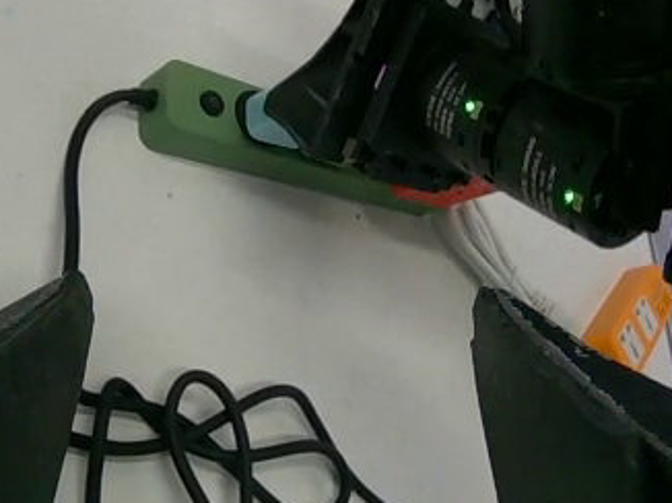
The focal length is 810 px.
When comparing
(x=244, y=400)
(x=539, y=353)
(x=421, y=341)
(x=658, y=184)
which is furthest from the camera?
(x=421, y=341)

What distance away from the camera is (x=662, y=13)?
256mm

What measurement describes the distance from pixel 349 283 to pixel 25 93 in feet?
0.78

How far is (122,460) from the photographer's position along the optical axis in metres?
0.39

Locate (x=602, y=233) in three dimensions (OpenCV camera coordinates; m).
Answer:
(0.098, -0.007, 0.299)

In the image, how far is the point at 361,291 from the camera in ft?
1.79

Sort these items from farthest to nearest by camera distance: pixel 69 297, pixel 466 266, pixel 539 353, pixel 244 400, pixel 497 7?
pixel 466 266 > pixel 244 400 > pixel 497 7 > pixel 69 297 > pixel 539 353

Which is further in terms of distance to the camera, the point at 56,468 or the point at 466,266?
the point at 466,266

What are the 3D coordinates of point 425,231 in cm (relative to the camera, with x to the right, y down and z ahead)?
(6.7, -1.5, 61.3)

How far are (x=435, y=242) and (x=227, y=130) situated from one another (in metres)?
0.22

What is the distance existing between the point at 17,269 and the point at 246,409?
0.462ft

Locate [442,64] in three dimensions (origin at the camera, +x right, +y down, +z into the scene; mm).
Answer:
(46, -81, 346)

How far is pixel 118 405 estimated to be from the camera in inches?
15.38

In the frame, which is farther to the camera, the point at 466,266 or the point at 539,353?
the point at 466,266

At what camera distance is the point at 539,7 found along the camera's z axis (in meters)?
0.27

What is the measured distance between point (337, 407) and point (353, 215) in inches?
5.32

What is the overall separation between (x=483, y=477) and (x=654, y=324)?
0.29 m

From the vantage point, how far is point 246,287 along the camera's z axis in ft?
1.56

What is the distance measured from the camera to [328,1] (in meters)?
0.61

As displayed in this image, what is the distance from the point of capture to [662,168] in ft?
0.94

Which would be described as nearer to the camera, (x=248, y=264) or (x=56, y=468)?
(x=56, y=468)

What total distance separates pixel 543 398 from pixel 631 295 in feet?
2.31

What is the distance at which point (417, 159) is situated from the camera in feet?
1.25
